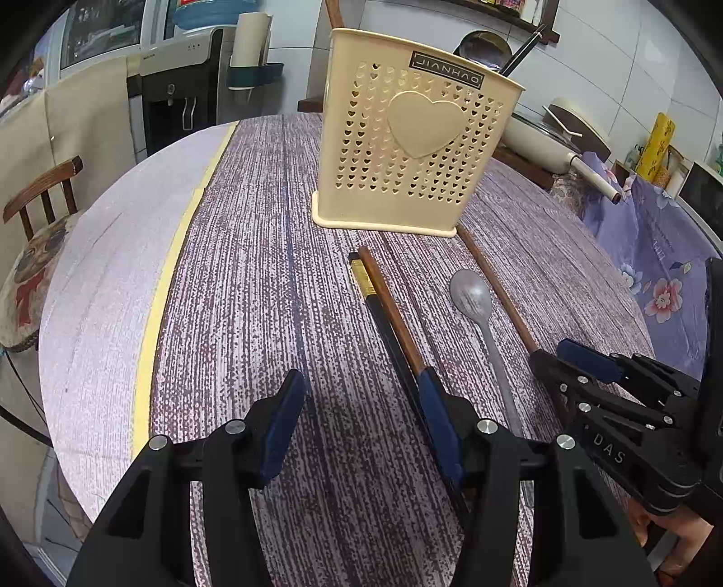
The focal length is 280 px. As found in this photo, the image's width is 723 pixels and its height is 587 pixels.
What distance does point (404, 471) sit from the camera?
0.360ft

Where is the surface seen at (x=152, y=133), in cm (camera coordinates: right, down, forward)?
(-66.7, -54.1, 56.4)

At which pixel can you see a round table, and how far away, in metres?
(253, 280), 0.167 metres

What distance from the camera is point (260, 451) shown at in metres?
0.067

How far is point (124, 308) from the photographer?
13.1cm

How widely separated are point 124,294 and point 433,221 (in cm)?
25.1

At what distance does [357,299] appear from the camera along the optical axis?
0.567ft

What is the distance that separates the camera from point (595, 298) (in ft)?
0.778

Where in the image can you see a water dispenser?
[181, 90]

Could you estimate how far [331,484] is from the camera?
10.1 centimetres

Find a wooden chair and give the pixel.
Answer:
(41,226)

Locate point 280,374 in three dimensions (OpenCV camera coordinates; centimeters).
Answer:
(-4.1, 3.6, 13.1)

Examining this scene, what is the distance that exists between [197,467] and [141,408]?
3.02 inches

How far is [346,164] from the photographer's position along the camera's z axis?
178 millimetres

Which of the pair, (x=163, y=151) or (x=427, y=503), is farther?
(x=163, y=151)

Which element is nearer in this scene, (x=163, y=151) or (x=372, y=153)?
(x=372, y=153)

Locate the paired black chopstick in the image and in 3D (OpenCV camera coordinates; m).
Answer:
(384, 325), at (0.013, 0.013, 0.160)

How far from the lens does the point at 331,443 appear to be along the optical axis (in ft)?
0.373

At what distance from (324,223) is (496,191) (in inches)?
11.71

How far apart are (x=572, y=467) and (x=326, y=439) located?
0.100 metres

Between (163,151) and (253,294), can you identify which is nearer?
(253,294)
